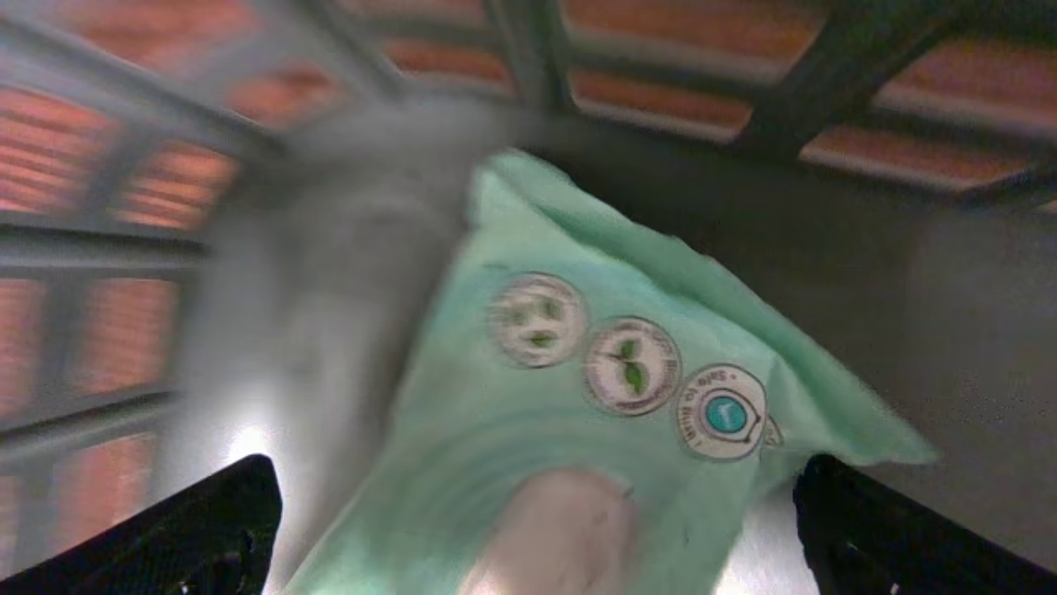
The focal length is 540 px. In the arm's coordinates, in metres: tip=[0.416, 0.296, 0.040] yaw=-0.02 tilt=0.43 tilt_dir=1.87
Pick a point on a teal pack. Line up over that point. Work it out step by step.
Teal pack: pixel (606, 362)
Where the gripper would land: (527, 488)
Gap right in the image ~ 0.014 m
Gap up in the image ~ 0.024 m
Image right, in the arm's axes = (cos(yaw), sin(yaw)) = (cos(-0.02), sin(-0.02)) = (1.000, -0.020)
Image up, in the arm's axes = (-sin(yaw), cos(yaw)) = (0.020, 1.000)
Move = gap right * image right + gap up * image up = 0.014 * (1.000, -0.020) + 0.024 * (0.020, 1.000) = (0.014, 0.024) m
Target = tip + move = (0.416, 0.296) + (0.014, 0.024) = (0.430, 0.320) m
Length of the move = sqrt(0.014**2 + 0.024**2) = 0.028 m
Lined up before the move (within 0.02 m)? 0.028 >= 0.02, so no
